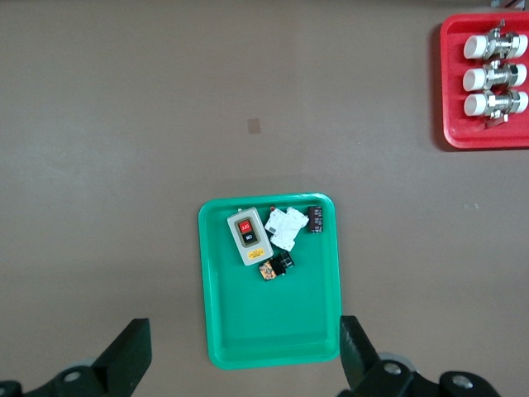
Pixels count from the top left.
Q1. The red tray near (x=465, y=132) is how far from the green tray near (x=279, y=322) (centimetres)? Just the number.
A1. 53.9

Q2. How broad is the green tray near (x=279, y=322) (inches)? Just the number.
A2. 10.4

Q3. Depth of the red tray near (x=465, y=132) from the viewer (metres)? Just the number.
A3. 0.647

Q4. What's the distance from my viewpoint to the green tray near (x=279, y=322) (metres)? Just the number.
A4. 0.643

